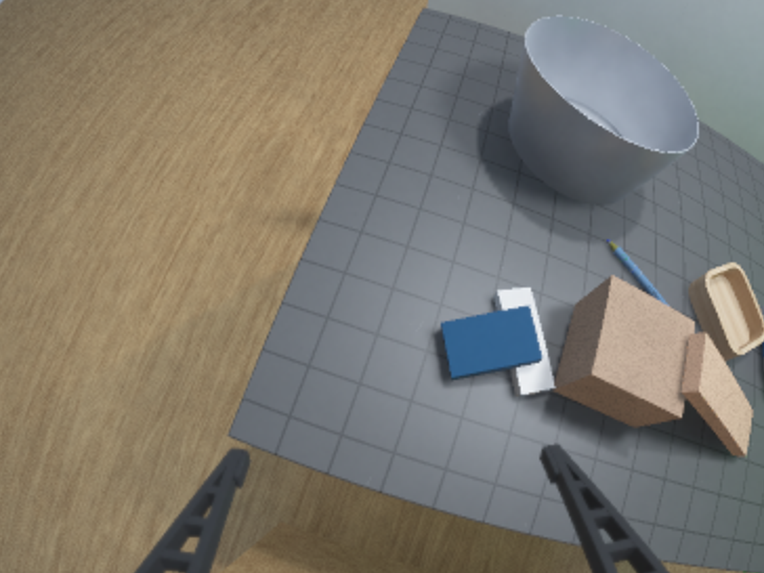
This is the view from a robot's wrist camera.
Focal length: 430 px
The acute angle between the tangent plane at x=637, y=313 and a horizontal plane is 0 deg.
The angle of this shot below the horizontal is 67 deg.
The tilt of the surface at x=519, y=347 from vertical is 76 deg.
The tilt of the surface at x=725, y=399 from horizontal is 24 deg.
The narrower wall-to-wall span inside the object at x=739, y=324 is 3.3 in.
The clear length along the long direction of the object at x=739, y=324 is 3.8 in.
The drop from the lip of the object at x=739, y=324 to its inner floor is 1.1 in.
